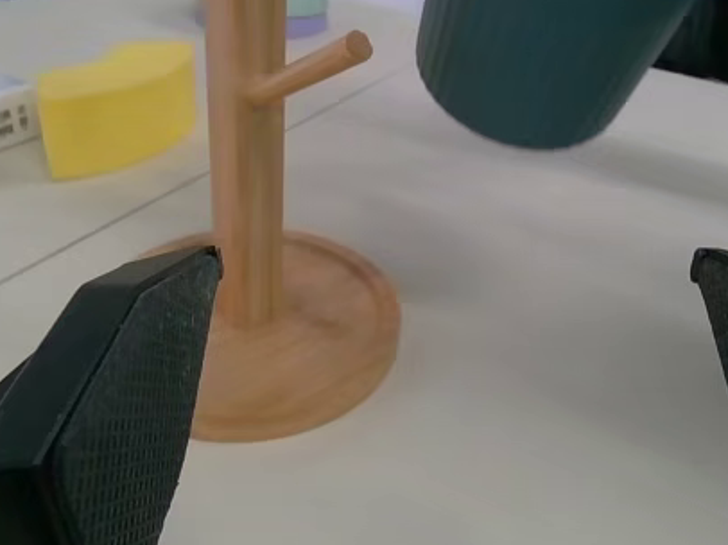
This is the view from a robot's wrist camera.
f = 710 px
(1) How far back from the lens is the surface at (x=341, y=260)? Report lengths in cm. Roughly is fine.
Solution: approx. 33 cm
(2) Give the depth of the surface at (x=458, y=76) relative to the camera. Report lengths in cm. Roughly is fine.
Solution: approx. 23 cm
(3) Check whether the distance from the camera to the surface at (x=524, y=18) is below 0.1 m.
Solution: no
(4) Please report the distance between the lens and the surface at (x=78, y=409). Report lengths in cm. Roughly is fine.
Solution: approx. 6 cm
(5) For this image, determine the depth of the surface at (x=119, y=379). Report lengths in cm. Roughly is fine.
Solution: approx. 7 cm
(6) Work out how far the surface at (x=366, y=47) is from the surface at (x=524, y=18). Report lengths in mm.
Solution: approx. 46 mm
